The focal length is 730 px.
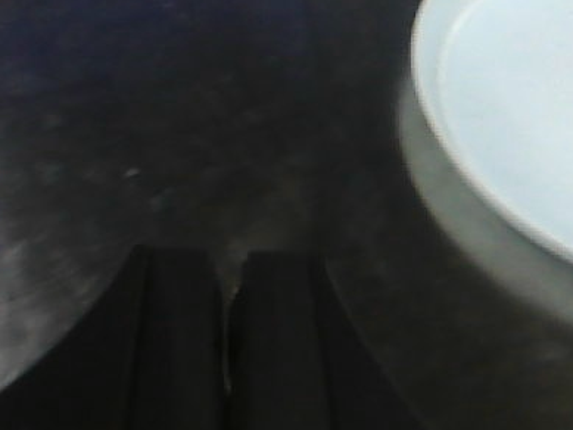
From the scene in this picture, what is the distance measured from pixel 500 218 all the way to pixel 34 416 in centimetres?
23.7

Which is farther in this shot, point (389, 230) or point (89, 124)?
point (89, 124)

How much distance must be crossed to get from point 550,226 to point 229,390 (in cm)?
22.2

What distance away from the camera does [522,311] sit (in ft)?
0.88

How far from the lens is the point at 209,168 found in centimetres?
29.5

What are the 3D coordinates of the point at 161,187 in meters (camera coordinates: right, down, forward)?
(-0.051, -0.011, 0.291)

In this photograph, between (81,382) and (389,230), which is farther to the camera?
(389,230)

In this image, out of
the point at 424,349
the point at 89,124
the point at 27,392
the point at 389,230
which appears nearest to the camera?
the point at 27,392

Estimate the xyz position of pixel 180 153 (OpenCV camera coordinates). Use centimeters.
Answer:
(-4.4, -2.5, 29.9)

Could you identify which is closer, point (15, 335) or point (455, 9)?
point (15, 335)

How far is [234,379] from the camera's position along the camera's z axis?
0.09m

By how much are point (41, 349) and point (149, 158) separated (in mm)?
87

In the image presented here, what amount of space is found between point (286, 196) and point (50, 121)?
0.11 meters

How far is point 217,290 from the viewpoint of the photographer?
10.2 cm

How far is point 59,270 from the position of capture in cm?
27.5

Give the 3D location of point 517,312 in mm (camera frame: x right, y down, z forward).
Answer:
(79, 33, 267)

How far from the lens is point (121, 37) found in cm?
33.1

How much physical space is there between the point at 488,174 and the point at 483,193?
1.4cm

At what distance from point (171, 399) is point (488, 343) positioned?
0.650ft

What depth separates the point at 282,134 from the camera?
0.30 m

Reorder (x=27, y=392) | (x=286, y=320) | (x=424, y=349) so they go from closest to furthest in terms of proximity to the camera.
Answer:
(x=27, y=392), (x=286, y=320), (x=424, y=349)

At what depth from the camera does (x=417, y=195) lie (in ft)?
0.95

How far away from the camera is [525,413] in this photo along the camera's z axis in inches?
9.89
